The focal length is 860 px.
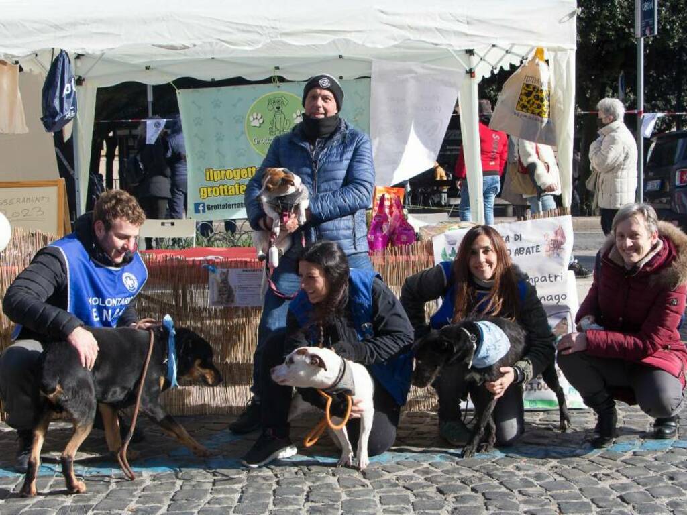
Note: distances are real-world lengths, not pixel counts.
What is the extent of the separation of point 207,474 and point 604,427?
6.41 ft

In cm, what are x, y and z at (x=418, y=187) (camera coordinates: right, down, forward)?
(166, -154, 1888)

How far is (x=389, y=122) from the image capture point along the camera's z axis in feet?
22.7

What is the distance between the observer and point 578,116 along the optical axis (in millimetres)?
19375

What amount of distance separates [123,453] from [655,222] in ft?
8.99

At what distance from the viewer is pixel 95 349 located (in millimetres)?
3684

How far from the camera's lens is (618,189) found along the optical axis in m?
8.32

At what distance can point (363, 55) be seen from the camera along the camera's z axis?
7547mm

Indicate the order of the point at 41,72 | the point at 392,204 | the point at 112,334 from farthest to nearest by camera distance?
1. the point at 41,72
2. the point at 392,204
3. the point at 112,334

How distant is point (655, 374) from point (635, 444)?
396 mm

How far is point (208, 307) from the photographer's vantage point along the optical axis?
501 cm

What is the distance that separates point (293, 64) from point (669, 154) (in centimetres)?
568

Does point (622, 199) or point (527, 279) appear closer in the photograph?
point (527, 279)

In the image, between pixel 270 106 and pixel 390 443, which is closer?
pixel 390 443

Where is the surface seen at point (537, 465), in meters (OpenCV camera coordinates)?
(0.91, 0.98, 4.04)

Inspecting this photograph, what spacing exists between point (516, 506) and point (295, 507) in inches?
36.0

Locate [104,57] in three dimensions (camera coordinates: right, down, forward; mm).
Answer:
(-2085, -1746, 7484)

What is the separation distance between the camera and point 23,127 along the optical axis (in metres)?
7.68

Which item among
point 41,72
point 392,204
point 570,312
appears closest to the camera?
point 570,312

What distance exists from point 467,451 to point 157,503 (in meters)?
1.49

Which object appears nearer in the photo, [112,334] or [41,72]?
[112,334]

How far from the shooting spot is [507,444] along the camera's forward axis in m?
4.30

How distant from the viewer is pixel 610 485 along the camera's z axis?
12.3 feet
